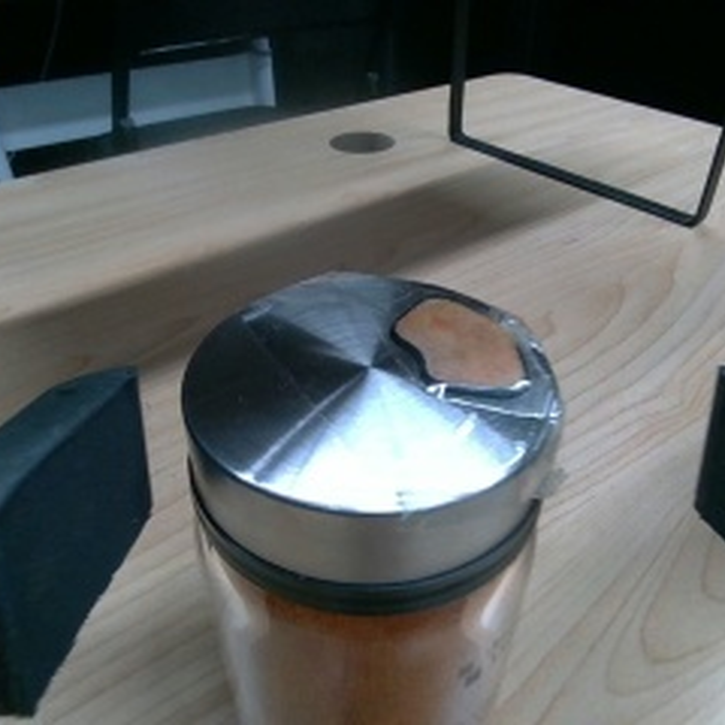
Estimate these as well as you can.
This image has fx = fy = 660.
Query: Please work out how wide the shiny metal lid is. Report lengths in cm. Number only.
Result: 3.4
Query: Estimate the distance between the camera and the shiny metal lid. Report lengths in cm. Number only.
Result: 6.3
